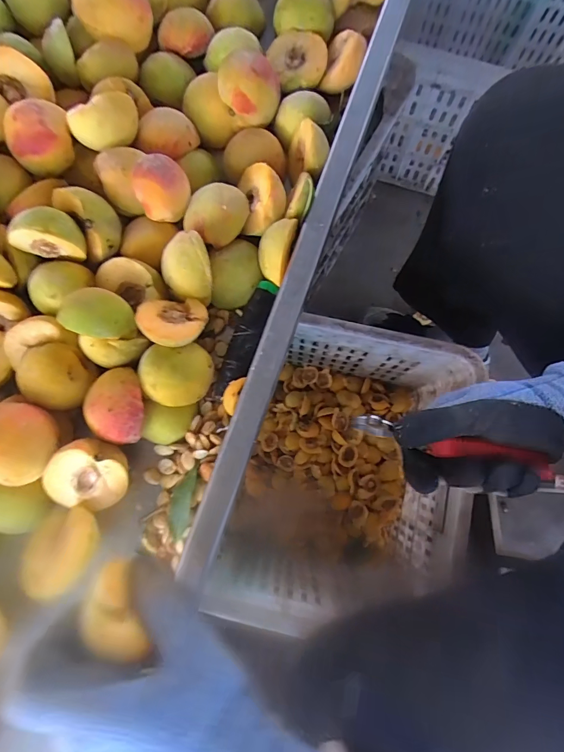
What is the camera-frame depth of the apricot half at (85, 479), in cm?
31.9
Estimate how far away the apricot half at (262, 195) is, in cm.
34.2
